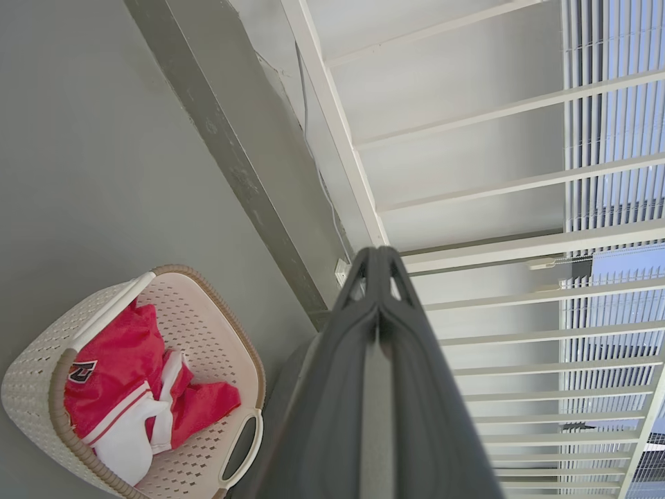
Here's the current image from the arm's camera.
Does the surface at <370, 172> or the surface at <195, 448> sit farther from the camera?
Answer: surface at <370, 172>
which one is more distant the surface at <584, 135> or the surface at <146, 292>
Answer: surface at <584, 135>
For this image, determine the depth of the surface at <458, 321>. In mm, please. Digits only.
Answer: 1213
